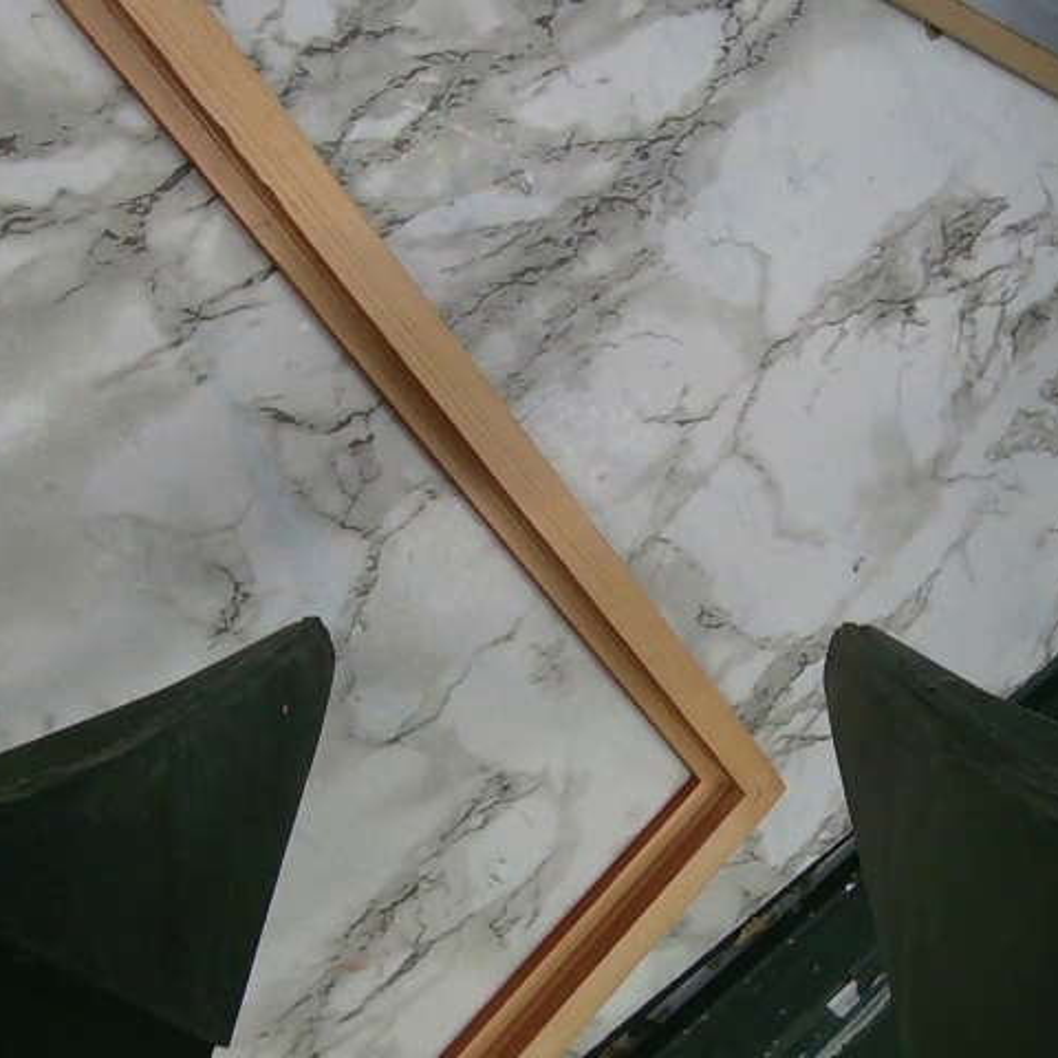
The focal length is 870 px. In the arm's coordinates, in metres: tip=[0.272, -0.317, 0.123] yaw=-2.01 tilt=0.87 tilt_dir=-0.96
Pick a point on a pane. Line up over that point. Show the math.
Pane: at (159, 474)
Going straight down, the gripper lands at: (399, 558)
Gap right in the picture ≈ -0.058 m
Gap up in the picture ≈ 0.025 m
Picture right, in the arm's axes = (cos(yaw), sin(yaw)) = (cos(-2.01), sin(-2.01)) = (-0.425, -0.905)
Picture up, in the arm's axes = (-sin(yaw), cos(yaw)) = (0.905, -0.425)
Move = gap right · picture right + gap up · picture up = -0.058 · (-0.425, -0.905) + 0.025 · (0.905, -0.425) = (0.047, 0.042) m
Goal = tip + move = (0.272, -0.317) + (0.047, 0.042) = (0.319, -0.275) m
Distance to move = √(0.047² + 0.042²) = 0.063 m
Lined up before moving (within 0.02 m)? 0.063 ≥ 0.02, so no
